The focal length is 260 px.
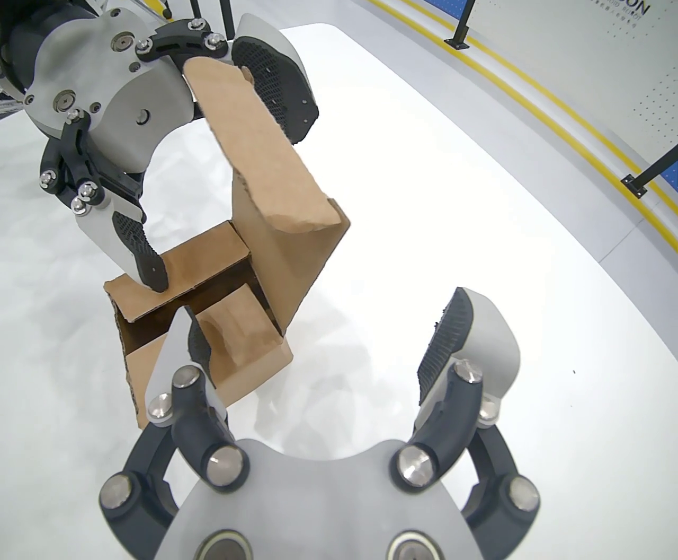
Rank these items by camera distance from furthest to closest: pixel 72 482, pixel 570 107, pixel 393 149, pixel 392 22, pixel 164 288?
pixel 392 22 > pixel 570 107 > pixel 393 149 > pixel 72 482 > pixel 164 288

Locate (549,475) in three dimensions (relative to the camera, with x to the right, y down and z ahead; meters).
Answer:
(0.177, 0.154, 0.182)

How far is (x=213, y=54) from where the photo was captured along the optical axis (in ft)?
0.372

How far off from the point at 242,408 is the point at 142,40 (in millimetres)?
229

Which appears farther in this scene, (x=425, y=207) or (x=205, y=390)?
(x=425, y=207)

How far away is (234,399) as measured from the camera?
7.10 inches

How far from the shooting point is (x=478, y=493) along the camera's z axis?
66mm

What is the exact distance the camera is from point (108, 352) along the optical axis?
0.680ft

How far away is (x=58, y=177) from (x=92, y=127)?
30 millimetres

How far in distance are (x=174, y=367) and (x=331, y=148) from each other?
0.995ft

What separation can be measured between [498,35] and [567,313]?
85.51 inches

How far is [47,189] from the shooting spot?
0.117 m

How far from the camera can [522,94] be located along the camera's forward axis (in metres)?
1.446

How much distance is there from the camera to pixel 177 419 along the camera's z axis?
7.1 centimetres

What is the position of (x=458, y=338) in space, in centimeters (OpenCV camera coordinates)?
(4.4, 2.0, 8.3)

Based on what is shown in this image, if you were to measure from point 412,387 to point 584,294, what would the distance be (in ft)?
0.723

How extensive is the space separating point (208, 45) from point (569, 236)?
15.15 inches

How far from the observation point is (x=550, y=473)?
18.2cm

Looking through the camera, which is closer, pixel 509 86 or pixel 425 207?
pixel 425 207

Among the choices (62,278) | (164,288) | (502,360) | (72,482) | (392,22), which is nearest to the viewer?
(502,360)

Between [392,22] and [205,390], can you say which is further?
[392,22]

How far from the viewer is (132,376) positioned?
0.130 metres

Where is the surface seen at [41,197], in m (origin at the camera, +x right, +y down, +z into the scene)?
(-0.310, -0.089, 0.264)
